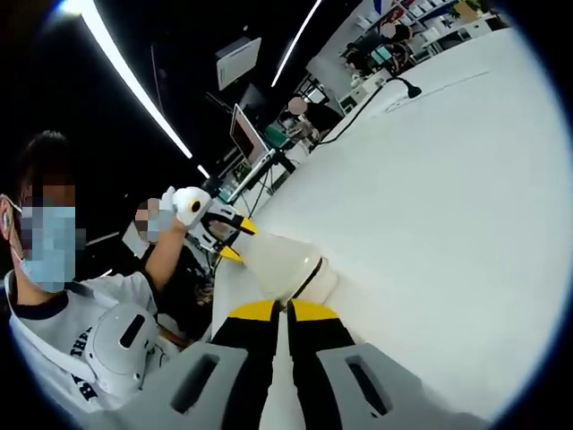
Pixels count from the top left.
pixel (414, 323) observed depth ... 7 cm
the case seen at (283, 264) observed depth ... 14 cm
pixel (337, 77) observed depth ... 393 cm
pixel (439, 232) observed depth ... 9 cm
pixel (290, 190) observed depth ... 54 cm
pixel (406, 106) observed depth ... 29 cm
